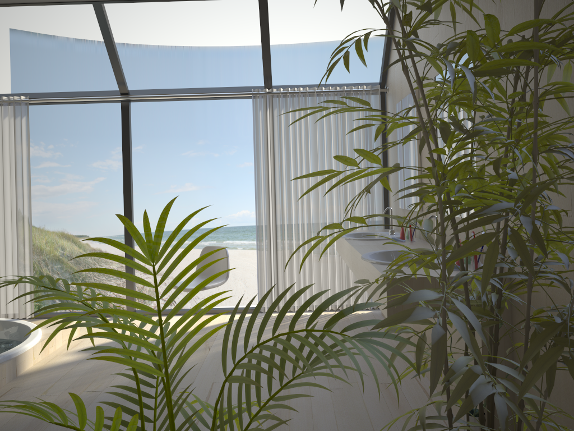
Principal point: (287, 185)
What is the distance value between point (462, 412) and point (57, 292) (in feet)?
2.54

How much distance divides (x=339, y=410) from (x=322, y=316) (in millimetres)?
1922

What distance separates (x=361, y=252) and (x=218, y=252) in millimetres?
1794

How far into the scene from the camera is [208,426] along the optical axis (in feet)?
3.79

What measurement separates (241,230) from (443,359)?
47.3 ft

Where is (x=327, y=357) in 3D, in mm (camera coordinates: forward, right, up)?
(1025, 83, -354)

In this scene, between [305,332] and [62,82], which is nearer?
[305,332]

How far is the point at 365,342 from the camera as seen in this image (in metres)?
0.98

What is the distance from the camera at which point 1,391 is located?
2.98 metres

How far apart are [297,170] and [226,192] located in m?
10.6

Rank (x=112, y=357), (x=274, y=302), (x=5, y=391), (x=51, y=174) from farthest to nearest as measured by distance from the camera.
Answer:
(x=51, y=174), (x=5, y=391), (x=274, y=302), (x=112, y=357)

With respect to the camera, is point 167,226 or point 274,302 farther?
point 167,226

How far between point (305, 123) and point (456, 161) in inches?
146

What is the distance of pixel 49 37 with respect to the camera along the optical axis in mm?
13475

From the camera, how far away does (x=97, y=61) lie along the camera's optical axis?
14.1m

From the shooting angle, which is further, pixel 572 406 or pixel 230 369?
pixel 230 369

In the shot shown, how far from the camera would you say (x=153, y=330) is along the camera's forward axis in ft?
3.75

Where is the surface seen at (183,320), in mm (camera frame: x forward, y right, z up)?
(931, -194, -253)

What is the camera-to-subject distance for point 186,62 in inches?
586

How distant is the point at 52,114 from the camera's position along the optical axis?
44.3 feet

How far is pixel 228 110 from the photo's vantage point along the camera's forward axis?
15022 mm

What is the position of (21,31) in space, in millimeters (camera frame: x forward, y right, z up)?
(13042, -6991, 4057)

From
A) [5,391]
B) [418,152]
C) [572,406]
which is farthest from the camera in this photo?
[418,152]
